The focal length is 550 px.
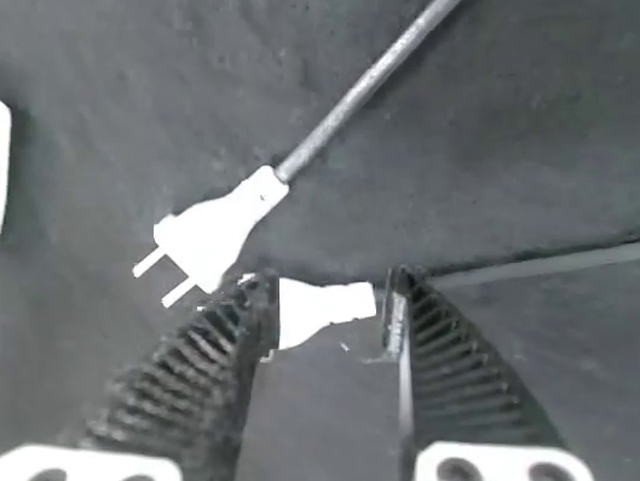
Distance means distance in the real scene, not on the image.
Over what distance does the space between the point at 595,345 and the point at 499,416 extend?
0.094 meters

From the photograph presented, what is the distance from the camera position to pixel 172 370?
0.097 meters

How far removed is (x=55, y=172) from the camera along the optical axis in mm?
163

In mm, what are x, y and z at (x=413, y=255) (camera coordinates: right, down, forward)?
(27, 4, 159)

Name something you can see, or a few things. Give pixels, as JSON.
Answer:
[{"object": "limp cord", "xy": [570, 258]}]

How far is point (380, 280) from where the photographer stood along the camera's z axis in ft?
0.537

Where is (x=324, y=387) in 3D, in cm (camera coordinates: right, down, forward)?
(0.2, 4.8, 18.3)

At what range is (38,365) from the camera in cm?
19.6

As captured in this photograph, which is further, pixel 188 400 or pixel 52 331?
pixel 52 331

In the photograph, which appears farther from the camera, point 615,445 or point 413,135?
point 615,445

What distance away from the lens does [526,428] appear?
0.084 meters

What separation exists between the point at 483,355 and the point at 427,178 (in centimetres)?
6.3

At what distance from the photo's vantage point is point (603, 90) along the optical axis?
13.3 centimetres

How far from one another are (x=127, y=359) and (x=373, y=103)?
11.9 centimetres

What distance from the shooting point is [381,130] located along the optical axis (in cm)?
14.5

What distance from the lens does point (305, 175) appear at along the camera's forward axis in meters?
0.153

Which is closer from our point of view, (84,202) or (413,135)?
(413,135)
